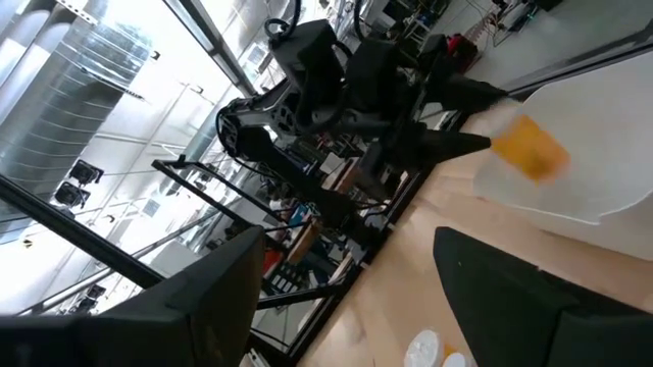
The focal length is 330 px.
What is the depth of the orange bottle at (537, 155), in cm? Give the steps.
True span ≈ 6.7 cm
Endpoints: (505, 129), (557, 172)
Span in the image = √((557 - 505)² + (172 - 129)²) = 67 px
Distance from the camera = focal length × true span / span in the image = 330 × 6.7 / 67 = 33.0 cm
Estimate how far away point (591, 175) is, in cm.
32.6
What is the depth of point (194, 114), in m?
4.87
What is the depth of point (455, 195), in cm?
58.1
